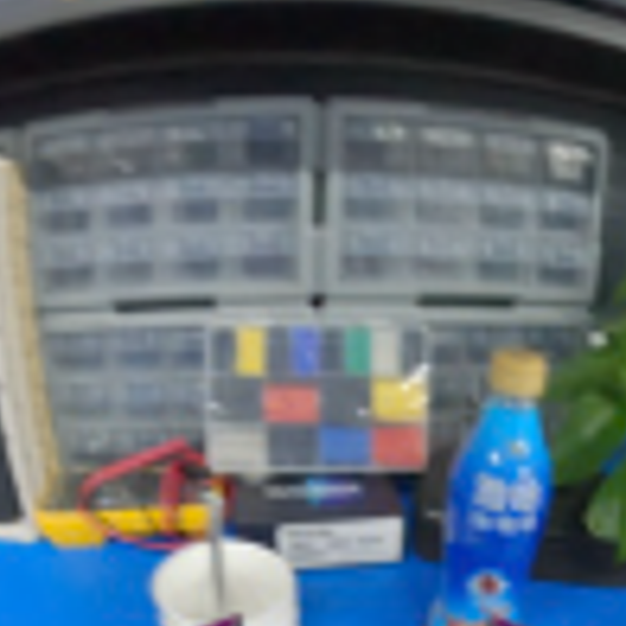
**Question:** How far away from the viewer does pixel 150,137 sit (mm)? Answer in JSON.
**Answer:** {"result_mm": 471}

**Question:** Locate the colour chart and estimate the distance from the camera (mm). Answer in JSON.
**Answer:** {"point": [309, 367], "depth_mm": 481}

